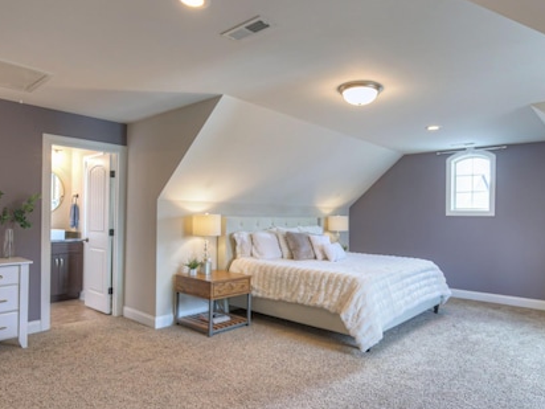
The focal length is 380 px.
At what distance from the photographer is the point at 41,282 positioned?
4.25 metres

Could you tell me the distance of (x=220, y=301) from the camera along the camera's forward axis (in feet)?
15.9

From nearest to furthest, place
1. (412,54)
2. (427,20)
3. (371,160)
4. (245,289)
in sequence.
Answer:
1. (427,20)
2. (412,54)
3. (245,289)
4. (371,160)

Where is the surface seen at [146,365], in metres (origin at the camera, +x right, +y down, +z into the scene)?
(-1.04, 1.35, 3.25)

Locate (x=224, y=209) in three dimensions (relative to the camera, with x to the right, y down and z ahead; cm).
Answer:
(-61, 8, 510)

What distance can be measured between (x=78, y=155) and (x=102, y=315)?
8.60 ft

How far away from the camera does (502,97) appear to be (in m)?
3.30

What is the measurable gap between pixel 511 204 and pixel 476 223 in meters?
0.54

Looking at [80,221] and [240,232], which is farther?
[80,221]

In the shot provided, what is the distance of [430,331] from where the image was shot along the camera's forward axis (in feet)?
13.2

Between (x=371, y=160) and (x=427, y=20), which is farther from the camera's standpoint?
(x=371, y=160)

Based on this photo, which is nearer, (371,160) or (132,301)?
(132,301)

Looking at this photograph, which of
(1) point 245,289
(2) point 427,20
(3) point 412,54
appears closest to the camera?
(2) point 427,20

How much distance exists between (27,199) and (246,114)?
7.97 ft

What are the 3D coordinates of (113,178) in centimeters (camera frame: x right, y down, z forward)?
(-192, -32, 489)

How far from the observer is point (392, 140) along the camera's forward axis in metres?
5.31

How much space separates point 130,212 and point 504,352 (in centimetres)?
431

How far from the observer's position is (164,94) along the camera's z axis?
12.1 ft

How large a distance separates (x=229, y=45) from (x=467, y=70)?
1744mm

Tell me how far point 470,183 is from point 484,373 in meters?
3.46

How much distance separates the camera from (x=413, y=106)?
371 cm

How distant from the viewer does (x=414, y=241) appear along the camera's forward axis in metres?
6.13

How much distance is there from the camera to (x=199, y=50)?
2.63 metres
